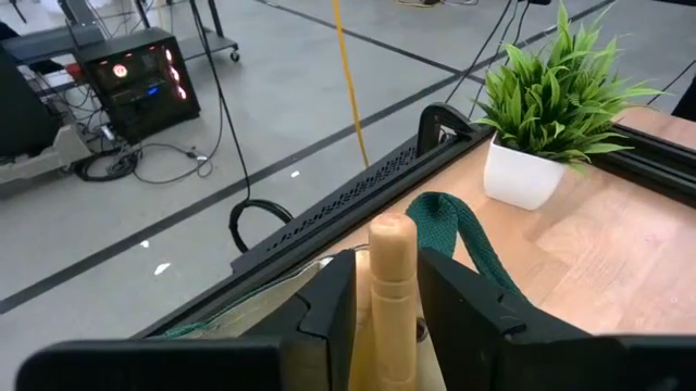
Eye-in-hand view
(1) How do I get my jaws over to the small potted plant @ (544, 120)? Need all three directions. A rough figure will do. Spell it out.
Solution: Right six inches, then up one inch, then forward seven inches
